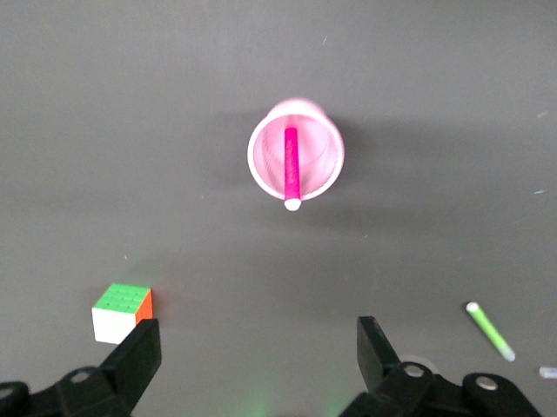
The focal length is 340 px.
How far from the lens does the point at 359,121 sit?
0.397 m

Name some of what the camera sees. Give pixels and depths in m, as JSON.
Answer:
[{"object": "marker", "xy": [291, 165], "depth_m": 0.333}]

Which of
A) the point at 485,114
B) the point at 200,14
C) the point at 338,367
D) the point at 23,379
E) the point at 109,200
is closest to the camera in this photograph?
the point at 200,14

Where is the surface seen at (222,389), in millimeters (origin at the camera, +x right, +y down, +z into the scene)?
(-106, 321, 605)

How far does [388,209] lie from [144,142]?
323 millimetres

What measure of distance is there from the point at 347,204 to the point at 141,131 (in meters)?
0.276

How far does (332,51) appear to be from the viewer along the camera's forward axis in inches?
14.45

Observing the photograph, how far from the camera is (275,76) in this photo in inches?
14.97

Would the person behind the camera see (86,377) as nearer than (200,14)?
Yes

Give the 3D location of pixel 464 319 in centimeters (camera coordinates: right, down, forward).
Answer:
(28.0, 16.4, 51.2)

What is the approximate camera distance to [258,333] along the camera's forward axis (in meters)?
0.543

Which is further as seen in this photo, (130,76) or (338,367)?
(338,367)

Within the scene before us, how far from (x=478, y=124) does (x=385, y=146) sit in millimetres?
109

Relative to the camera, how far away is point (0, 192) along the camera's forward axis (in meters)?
0.457

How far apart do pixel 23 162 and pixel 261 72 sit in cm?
33.4

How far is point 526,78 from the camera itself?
0.369 m

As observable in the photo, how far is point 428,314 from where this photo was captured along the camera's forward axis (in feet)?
1.680

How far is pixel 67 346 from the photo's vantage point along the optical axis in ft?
1.891
